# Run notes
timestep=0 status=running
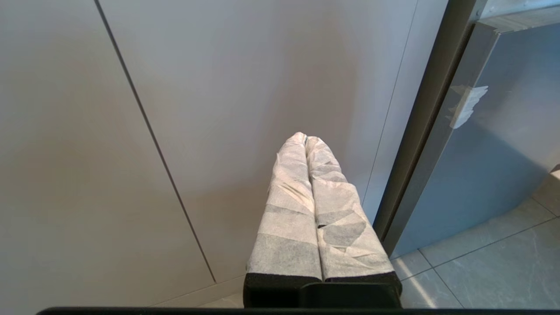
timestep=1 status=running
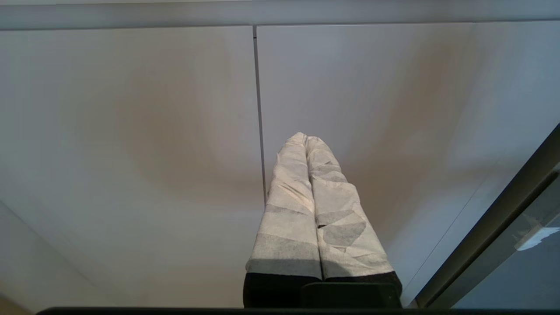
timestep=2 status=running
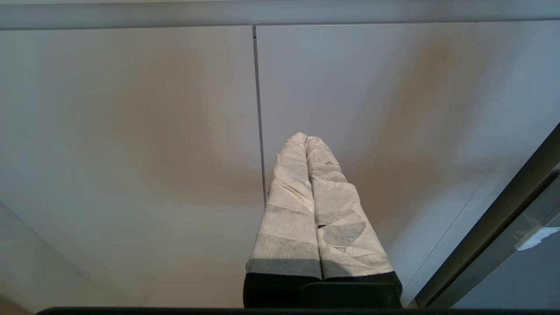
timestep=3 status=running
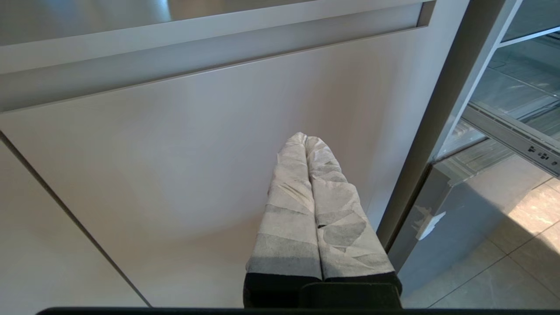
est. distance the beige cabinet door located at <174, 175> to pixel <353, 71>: 24.2 cm
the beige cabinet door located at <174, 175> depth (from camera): 32.4 cm
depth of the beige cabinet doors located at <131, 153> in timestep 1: 47.1 cm
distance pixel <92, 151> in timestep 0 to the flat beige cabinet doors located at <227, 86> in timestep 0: 22.6 cm
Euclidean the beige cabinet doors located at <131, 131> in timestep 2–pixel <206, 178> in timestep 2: 14.8 cm
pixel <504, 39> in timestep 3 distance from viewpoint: 44.3 cm
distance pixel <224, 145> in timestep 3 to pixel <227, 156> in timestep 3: 1.8 cm
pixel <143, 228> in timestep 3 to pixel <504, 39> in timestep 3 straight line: 59.2 cm
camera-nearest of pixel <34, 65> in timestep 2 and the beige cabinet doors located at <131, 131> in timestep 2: Pixel <34, 65> in timestep 2
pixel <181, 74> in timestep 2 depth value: 38.1 cm
